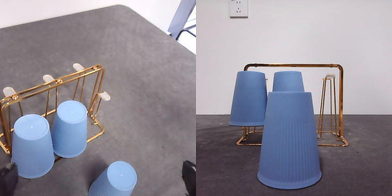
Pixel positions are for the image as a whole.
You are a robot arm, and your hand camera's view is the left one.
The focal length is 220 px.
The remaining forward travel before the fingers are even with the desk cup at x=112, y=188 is 20.4 centimeters.
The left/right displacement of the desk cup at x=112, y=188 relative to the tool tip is 1.9 centimeters right.
